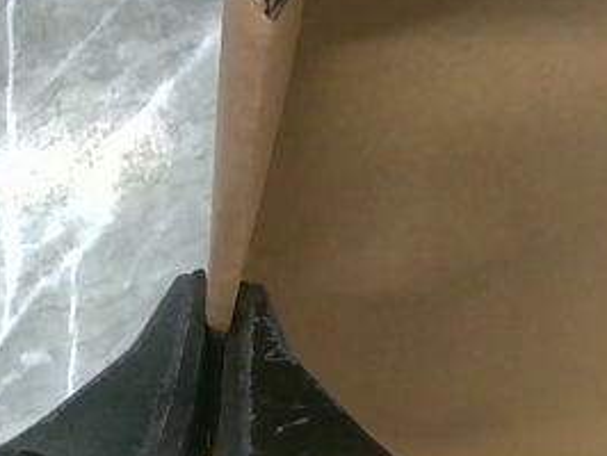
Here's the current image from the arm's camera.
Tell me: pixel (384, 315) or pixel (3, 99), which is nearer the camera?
pixel (384, 315)
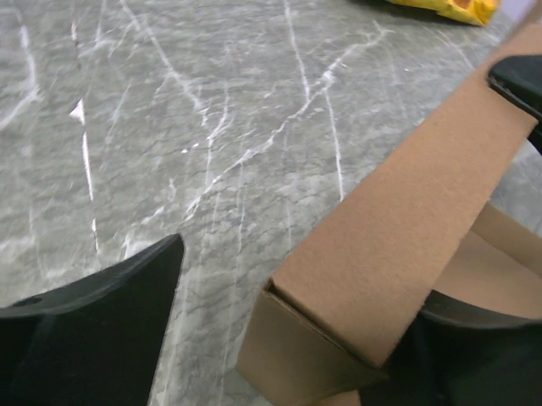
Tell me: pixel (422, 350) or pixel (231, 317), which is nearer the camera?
pixel (422, 350)
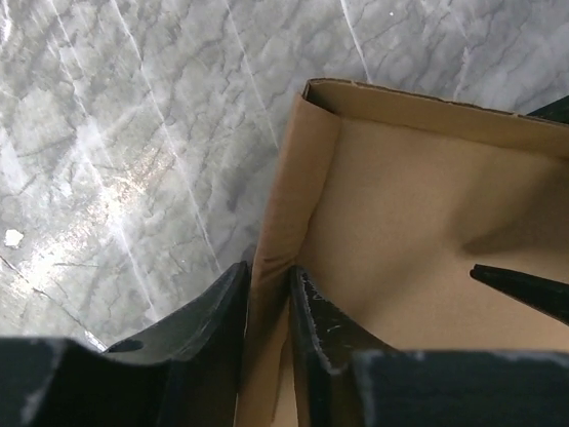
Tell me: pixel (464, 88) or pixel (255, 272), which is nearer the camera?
pixel (255, 272)
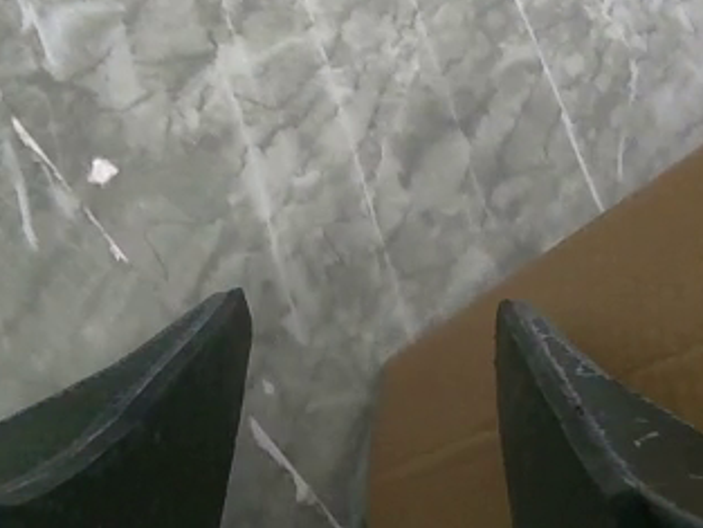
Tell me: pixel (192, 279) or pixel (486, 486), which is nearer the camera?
pixel (486, 486)
